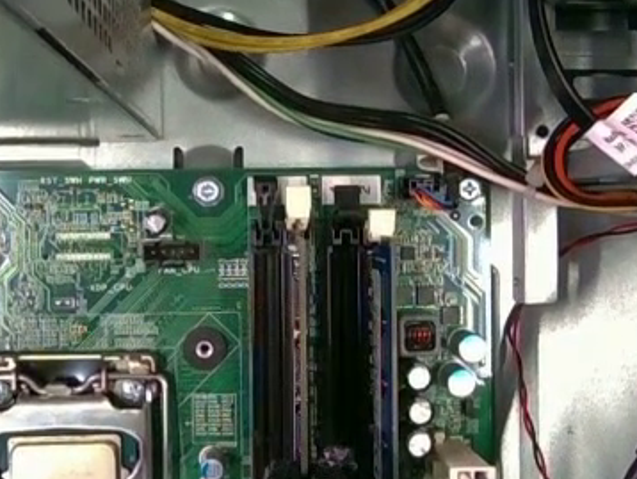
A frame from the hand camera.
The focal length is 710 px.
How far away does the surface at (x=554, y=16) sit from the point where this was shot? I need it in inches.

About 8.1 in.

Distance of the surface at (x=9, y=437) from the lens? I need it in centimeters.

About 18.4 cm.

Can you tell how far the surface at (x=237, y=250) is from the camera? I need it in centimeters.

About 19.4 cm.

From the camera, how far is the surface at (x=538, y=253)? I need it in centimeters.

About 21.0 cm.

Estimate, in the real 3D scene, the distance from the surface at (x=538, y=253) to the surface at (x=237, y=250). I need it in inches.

About 3.4 in.

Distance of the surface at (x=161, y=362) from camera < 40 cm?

Yes.

